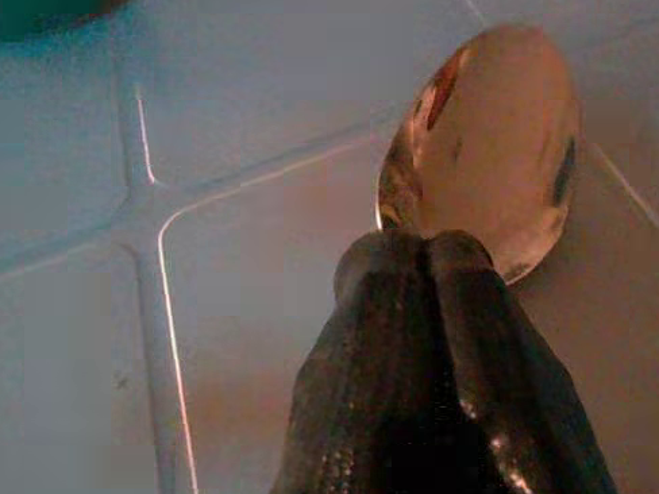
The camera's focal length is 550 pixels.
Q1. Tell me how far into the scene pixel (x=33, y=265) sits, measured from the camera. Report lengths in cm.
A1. About 11.8 cm from the camera.

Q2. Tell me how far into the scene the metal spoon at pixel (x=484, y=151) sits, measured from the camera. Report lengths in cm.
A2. About 11.4 cm from the camera.

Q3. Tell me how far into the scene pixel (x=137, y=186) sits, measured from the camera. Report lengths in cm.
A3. About 13.0 cm from the camera.

